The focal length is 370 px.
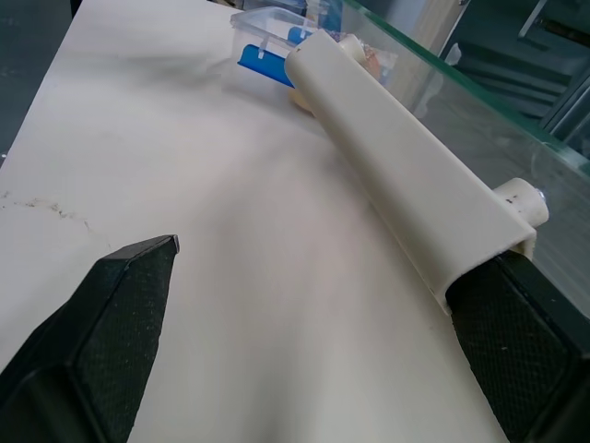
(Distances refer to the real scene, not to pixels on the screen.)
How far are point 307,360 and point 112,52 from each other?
0.335 m

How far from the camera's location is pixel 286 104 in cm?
37.3

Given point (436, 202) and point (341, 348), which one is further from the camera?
point (341, 348)

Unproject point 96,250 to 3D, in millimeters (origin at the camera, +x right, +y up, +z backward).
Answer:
(-93, -14, -173)

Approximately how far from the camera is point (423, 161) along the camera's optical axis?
0.293 feet

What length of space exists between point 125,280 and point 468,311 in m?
0.071

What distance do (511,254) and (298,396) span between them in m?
0.116

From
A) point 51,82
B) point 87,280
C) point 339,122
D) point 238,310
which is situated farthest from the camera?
point 51,82

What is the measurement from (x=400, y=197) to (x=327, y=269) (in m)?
0.137

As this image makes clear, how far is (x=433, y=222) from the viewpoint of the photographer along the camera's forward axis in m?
0.080

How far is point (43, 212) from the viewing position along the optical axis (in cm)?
18.0

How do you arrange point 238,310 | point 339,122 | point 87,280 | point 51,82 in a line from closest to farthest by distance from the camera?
point 87,280 < point 339,122 < point 238,310 < point 51,82

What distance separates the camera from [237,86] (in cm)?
37.2

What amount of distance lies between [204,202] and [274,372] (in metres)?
0.115

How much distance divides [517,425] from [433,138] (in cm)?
6.4

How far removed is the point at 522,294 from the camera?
6.4cm

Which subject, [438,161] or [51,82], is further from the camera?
[51,82]

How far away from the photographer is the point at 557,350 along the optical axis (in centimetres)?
5.7

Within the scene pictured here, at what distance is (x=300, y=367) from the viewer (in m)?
0.166

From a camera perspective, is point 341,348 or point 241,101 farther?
point 241,101

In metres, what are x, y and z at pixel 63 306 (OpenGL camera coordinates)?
(-0.039, -0.015, -0.061)

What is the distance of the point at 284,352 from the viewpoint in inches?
6.66

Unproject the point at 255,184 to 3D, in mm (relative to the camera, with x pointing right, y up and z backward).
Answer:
(-25, 27, -262)
